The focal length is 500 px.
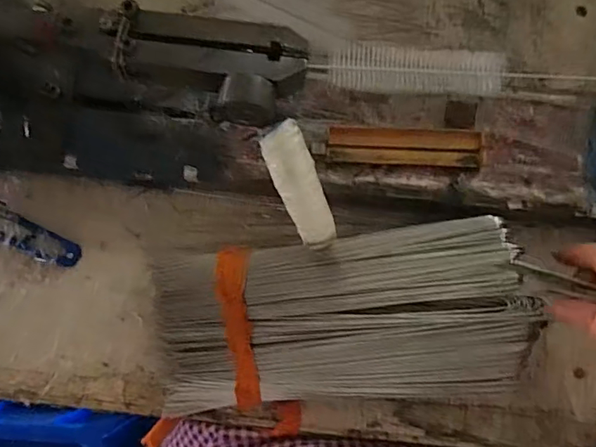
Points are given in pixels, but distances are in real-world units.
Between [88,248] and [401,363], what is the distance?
0.264 m

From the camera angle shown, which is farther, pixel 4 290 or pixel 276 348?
pixel 4 290

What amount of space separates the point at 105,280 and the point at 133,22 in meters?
0.214

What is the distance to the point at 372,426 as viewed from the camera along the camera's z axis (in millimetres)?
388

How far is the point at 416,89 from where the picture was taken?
39.5 cm

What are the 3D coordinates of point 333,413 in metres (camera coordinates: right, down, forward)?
(0.028, 0.149, 0.389)

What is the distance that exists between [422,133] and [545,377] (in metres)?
0.217

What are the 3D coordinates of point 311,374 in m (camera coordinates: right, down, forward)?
(0.010, 0.109, 0.359)

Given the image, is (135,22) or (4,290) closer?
(135,22)

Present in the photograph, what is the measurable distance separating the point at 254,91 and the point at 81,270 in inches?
8.93

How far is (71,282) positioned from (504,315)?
33.3cm

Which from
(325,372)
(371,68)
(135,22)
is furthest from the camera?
(371,68)

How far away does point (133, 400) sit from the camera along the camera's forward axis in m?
0.388

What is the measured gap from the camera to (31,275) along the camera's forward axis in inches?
16.10

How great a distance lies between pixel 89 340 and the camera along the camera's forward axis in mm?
398

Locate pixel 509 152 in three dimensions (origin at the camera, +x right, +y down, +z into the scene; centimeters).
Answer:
(16.4, -5.5, 38.5)

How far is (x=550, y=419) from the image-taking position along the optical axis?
0.388 meters

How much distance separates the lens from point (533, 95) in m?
0.396

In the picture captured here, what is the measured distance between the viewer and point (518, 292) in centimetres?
34.2

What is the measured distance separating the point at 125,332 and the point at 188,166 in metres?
0.144

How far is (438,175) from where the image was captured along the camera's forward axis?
37.9cm

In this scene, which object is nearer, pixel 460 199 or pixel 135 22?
pixel 135 22

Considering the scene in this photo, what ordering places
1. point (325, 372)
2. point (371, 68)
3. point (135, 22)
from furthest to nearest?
point (371, 68) > point (325, 372) > point (135, 22)
